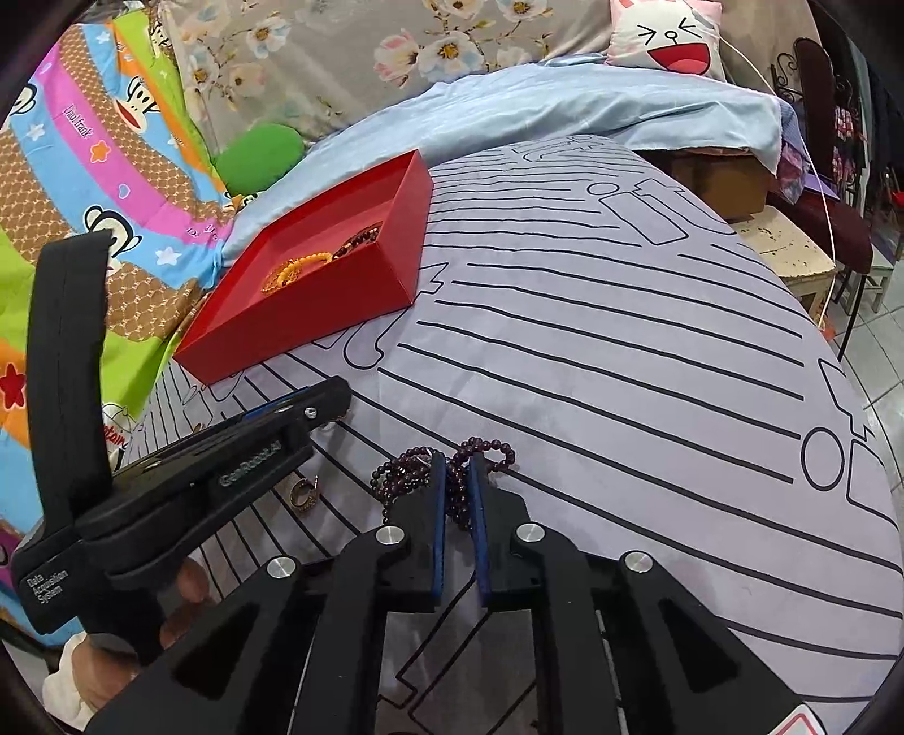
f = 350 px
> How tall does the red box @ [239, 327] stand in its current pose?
5.1 centimeters
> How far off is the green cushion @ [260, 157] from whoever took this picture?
88.8 centimeters
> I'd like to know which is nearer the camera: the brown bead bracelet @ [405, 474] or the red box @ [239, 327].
the brown bead bracelet
